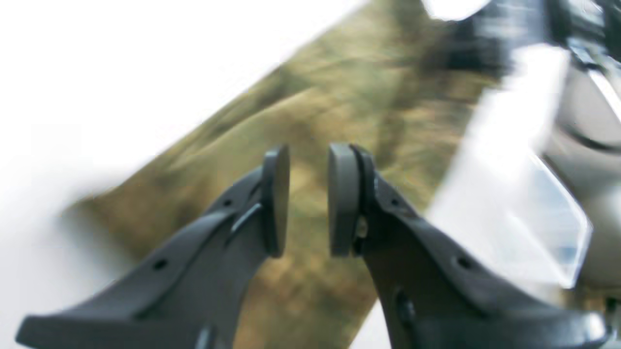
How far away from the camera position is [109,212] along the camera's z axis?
0.559 ft

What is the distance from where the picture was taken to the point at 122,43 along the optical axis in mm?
201

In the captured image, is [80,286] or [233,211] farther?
[80,286]

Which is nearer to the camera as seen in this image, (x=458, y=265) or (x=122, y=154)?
(x=458, y=265)

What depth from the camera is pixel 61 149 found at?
0.171 metres

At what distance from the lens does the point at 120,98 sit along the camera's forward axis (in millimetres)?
190

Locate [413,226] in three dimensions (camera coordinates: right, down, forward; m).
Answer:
(0.024, 0.012, 0.065)

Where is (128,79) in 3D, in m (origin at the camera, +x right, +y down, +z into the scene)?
(-0.140, -0.073, 0.195)

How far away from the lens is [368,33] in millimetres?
288

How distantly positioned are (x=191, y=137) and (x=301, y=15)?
166 millimetres

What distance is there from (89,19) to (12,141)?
105 mm

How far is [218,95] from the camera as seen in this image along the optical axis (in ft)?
0.702

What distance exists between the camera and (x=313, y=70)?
0.817 ft

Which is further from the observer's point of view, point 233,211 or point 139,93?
point 139,93

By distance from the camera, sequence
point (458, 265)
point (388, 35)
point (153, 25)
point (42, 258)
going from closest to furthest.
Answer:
1. point (458, 265)
2. point (42, 258)
3. point (153, 25)
4. point (388, 35)

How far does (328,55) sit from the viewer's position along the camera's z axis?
26.0cm

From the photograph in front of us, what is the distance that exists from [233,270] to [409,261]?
0.046m

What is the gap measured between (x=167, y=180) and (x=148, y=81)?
8.0 centimetres

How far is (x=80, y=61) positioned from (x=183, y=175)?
0.112 m

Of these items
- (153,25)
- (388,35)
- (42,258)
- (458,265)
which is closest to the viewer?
(458,265)

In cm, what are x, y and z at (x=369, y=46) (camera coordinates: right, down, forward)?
(5.8, -14.1, 28.3)

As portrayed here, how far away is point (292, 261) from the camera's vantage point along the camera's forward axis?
0.203 metres

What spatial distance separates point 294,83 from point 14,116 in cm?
19.6
